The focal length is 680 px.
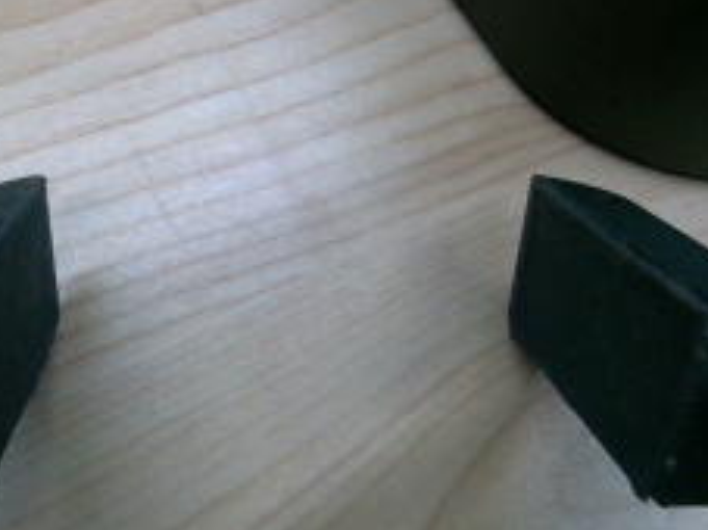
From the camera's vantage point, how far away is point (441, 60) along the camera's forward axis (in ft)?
0.420

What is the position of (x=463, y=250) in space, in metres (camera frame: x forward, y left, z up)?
(0.113, -0.017, 0.002)

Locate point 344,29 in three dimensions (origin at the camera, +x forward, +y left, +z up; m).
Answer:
(0.128, 0.002, 0.045)

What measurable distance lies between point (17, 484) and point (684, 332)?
82mm

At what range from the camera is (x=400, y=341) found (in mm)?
105

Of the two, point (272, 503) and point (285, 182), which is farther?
point (285, 182)

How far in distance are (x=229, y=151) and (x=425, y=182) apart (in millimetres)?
34

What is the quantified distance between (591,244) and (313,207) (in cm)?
4.6

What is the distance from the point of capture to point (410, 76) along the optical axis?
12.6 cm

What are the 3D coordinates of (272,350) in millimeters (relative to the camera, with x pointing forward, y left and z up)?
(101, 12, -13)

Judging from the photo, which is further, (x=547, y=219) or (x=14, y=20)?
(x=14, y=20)

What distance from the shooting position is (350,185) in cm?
11.5

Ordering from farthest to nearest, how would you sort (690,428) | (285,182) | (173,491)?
(285,182) → (173,491) → (690,428)

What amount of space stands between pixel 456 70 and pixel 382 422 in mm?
66

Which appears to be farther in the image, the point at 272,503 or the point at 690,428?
the point at 272,503

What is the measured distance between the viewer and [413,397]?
0.335ft

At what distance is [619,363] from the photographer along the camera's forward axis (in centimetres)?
7.8

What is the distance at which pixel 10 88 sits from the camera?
0.112 m

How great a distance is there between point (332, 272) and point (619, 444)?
0.153 feet

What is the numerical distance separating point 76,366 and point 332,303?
4.0 centimetres

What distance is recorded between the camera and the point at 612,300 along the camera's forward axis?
0.256ft

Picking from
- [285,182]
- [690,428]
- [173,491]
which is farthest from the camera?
[285,182]

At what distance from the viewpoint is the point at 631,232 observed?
0.079 meters
